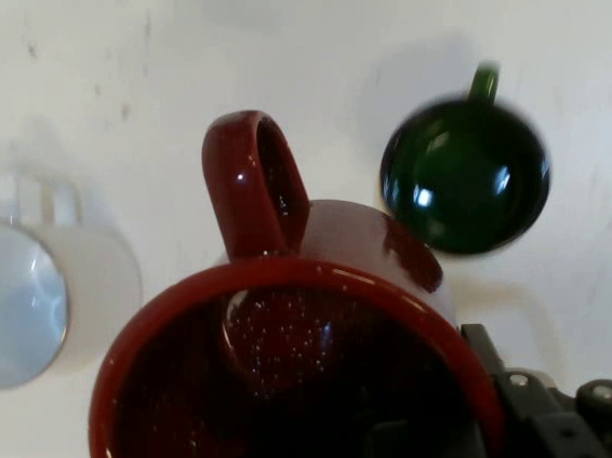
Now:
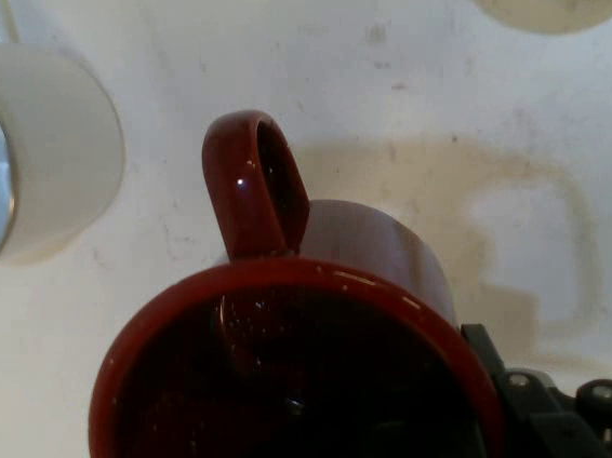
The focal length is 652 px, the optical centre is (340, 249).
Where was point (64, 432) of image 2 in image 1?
out of view
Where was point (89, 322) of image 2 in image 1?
hidden
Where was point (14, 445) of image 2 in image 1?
out of view
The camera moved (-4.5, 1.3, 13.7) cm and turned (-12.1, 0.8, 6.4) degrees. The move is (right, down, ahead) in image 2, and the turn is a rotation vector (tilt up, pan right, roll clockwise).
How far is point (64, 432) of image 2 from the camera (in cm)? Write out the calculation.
In image 1: out of view, so can't triangulate
Depth by eye ≈ 39.8 cm
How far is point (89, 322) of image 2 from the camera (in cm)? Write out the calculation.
In image 1: hidden, so can't triangulate
Depth by eye ≈ 37.5 cm
